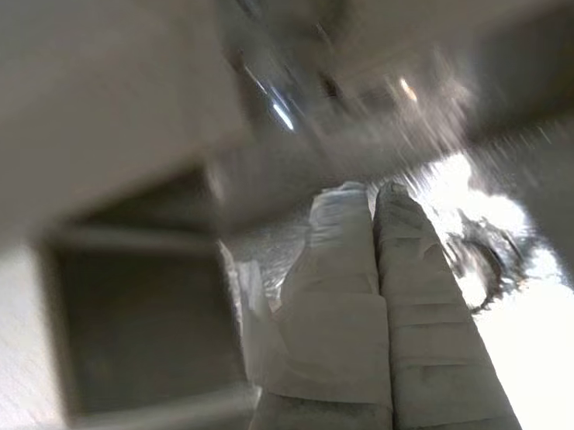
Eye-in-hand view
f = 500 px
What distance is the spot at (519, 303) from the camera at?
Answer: 42.3 cm
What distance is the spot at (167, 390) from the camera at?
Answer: 44.0 cm
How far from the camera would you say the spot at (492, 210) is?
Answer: 43.6 cm
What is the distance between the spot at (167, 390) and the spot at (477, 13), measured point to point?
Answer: 37.8 cm
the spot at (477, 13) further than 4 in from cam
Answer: yep
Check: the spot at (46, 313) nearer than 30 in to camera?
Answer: yep
